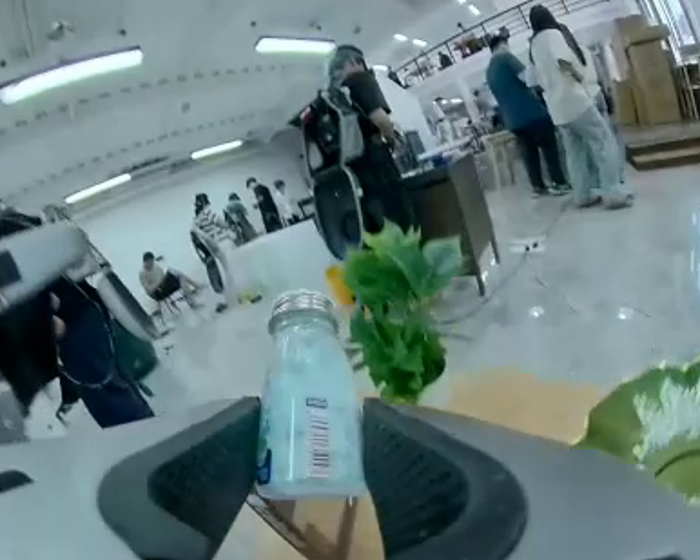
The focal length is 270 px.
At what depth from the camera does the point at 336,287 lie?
2.073 meters

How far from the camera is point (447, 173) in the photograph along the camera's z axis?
4.249 ft

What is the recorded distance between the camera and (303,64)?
3543mm

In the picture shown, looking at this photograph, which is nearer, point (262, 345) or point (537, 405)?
point (537, 405)

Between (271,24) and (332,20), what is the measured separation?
89.6cm

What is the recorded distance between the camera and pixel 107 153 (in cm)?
291.6

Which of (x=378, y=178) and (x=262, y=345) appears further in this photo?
(x=262, y=345)

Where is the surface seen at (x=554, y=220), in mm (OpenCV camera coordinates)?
(1661, -456, 1974)

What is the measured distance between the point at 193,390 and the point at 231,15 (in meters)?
3.393

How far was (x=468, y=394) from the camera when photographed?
46.7cm

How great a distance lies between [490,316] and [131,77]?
3.739 metres

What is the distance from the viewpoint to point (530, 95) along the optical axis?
2.085m

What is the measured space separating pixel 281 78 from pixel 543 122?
12.255ft

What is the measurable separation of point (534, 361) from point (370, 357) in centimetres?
91.7

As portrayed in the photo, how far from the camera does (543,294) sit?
1.307 metres

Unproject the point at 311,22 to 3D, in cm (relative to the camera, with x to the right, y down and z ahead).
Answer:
(-37.2, -311.7, 252.1)

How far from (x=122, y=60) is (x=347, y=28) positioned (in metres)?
2.981

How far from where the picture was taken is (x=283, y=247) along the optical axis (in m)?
3.190

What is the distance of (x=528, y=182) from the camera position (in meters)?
3.208

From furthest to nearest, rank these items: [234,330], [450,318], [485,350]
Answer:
[234,330] > [450,318] > [485,350]

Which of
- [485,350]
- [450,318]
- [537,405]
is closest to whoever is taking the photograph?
[537,405]

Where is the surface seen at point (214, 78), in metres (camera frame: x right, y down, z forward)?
(-1.707, -2.655, 2.794)

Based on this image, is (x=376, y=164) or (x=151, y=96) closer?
(x=376, y=164)
